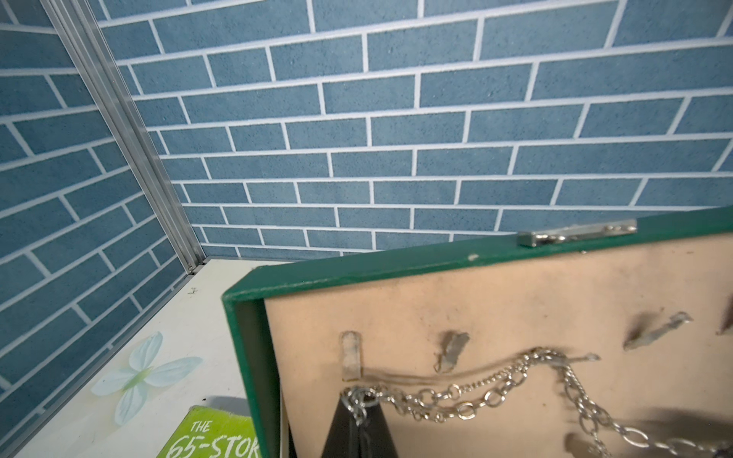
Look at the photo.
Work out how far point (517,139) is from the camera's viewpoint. 318 mm
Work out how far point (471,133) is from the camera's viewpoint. 322 mm
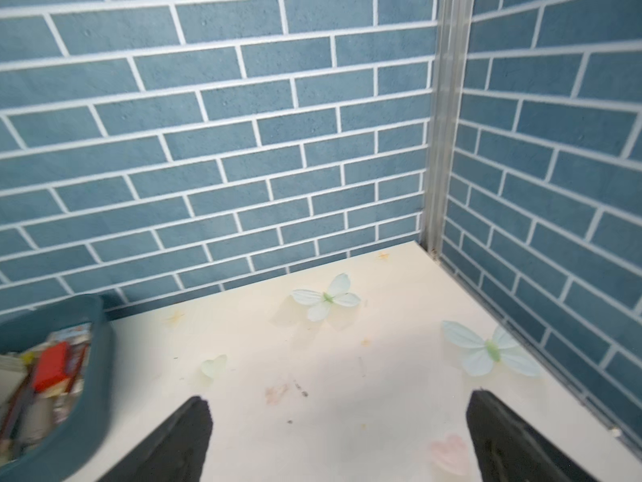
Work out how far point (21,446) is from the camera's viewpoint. 289 mm
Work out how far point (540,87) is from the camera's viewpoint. 311 mm
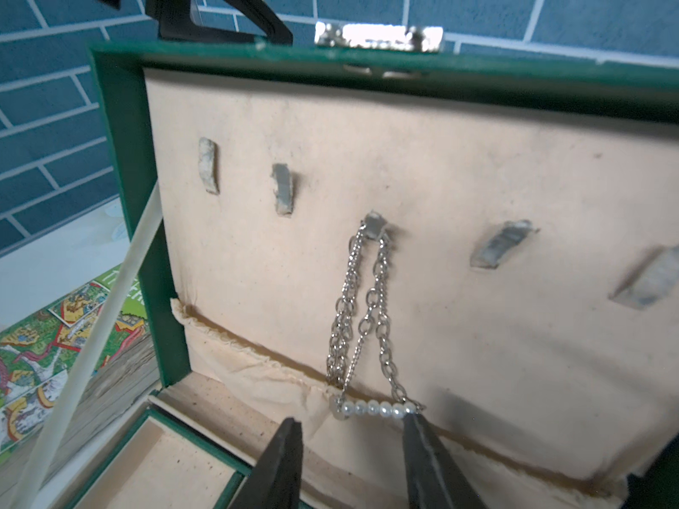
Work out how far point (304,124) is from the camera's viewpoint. 100 mm
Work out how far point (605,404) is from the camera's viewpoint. 89 mm
